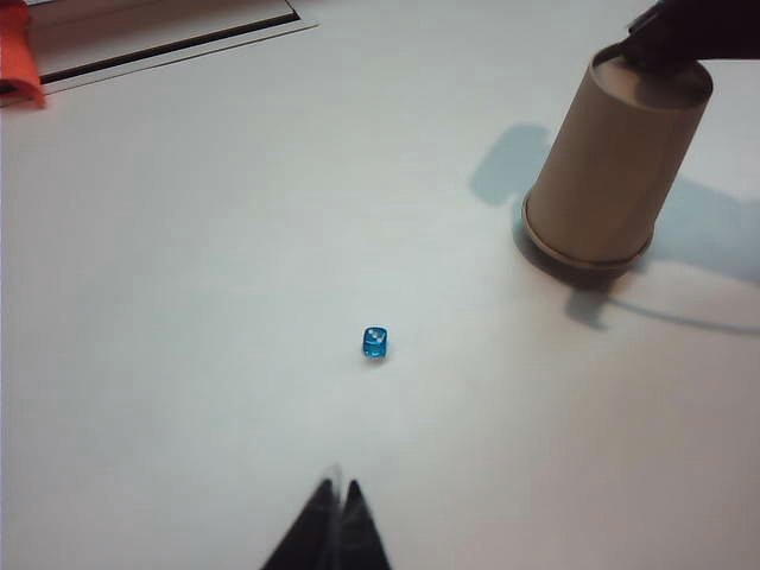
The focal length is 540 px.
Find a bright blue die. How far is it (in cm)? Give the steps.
Location: (377, 342)
Edge pixels: (374, 325), (374, 360)
Size in the image = 360 - 325 = 35 px
True size ~ 1.7 cm
Distance = focal length * true size / size in the image = 540 * 1.7 / 35 = 26.2 cm
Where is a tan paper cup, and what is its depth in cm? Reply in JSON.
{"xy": [612, 166], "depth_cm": 25.3}
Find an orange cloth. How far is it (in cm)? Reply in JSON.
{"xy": [18, 54], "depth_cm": 41.0}
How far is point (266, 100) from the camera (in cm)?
40.6
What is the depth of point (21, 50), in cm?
41.5
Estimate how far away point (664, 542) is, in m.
0.225
